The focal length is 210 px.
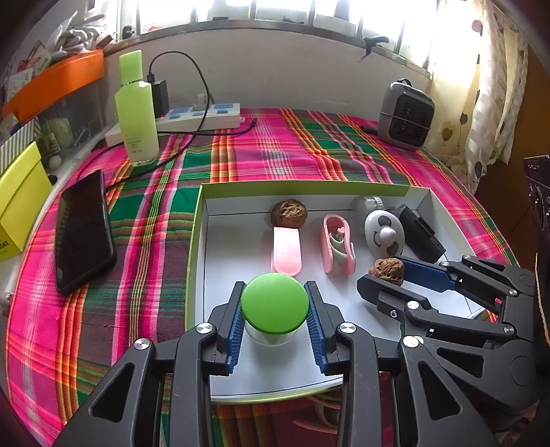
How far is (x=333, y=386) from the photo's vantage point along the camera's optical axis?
74 mm

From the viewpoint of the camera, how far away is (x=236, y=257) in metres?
0.154

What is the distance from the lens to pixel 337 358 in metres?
0.066

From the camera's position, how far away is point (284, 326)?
8.9 cm

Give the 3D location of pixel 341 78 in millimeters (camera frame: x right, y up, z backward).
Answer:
(175, 408, -427)

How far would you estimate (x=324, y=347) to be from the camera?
0.232 ft

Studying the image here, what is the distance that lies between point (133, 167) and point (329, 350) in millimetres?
294

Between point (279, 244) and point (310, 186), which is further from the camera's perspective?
point (310, 186)

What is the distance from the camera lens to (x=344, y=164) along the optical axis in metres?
0.253

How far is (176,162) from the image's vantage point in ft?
0.770

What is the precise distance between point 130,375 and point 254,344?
0.079 metres

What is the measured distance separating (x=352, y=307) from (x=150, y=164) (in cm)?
27.9

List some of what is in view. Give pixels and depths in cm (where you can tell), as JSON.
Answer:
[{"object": "brown walnut", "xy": [387, 269], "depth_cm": 12.8}, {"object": "green bottle", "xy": [135, 109], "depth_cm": 17.6}, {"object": "panda-faced gadget", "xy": [383, 235], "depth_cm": 15.2}, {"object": "black phone", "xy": [83, 234]}, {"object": "green lid", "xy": [274, 304], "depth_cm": 9.6}]

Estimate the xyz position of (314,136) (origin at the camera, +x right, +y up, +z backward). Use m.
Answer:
(0.065, 0.160, -0.317)

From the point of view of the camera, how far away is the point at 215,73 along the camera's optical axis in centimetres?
37.9

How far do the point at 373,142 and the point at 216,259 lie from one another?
1.154 ft

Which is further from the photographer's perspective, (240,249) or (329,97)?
(329,97)
